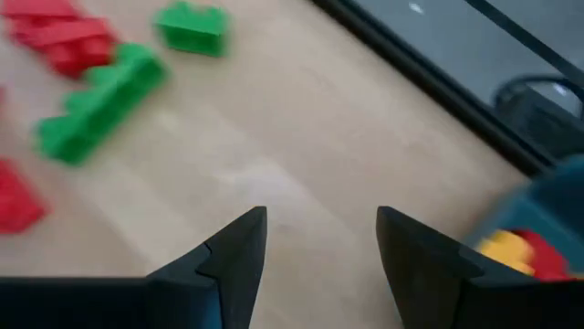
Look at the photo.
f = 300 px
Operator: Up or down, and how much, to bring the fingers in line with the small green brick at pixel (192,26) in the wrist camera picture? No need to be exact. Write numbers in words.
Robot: up eight centimetres
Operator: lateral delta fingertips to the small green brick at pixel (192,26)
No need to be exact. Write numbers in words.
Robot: left ten centimetres
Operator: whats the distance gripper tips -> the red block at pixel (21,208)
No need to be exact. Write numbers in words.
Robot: twenty-seven centimetres
